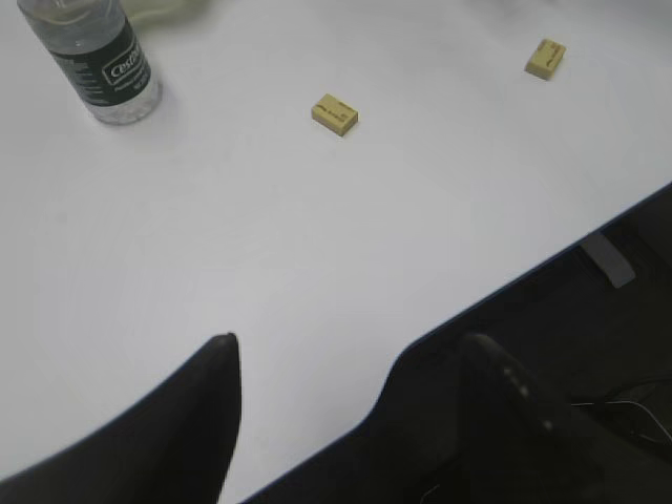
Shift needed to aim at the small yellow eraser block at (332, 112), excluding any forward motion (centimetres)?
0.8 centimeters to the left and 1.9 centimeters up to line up with the small yellow eraser block at (332, 112).
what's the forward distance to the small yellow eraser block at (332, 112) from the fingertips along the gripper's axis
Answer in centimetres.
Estimated 30.9 centimeters.
